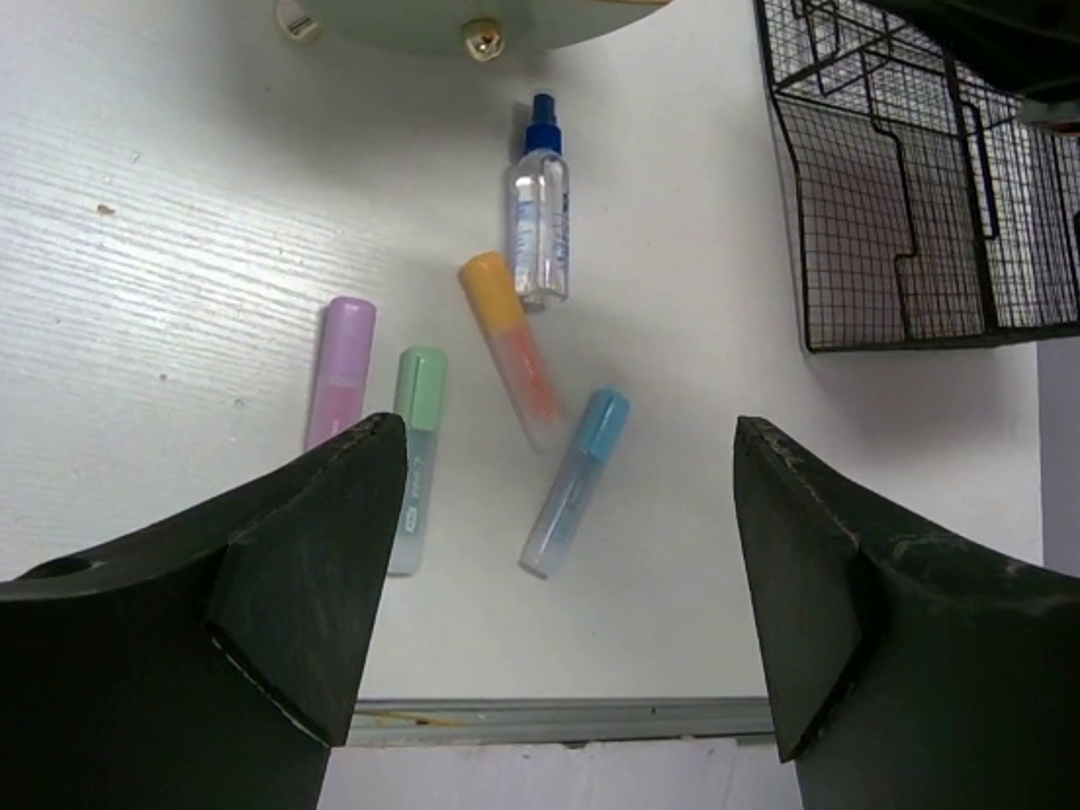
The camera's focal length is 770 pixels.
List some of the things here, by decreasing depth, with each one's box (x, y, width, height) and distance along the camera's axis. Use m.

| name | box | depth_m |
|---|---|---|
| clear spray bottle | [509, 94, 60, 215] | 0.459 |
| orange capped tube | [460, 252, 103, 200] | 0.436 |
| pink capped tube | [305, 297, 71, 153] | 0.388 |

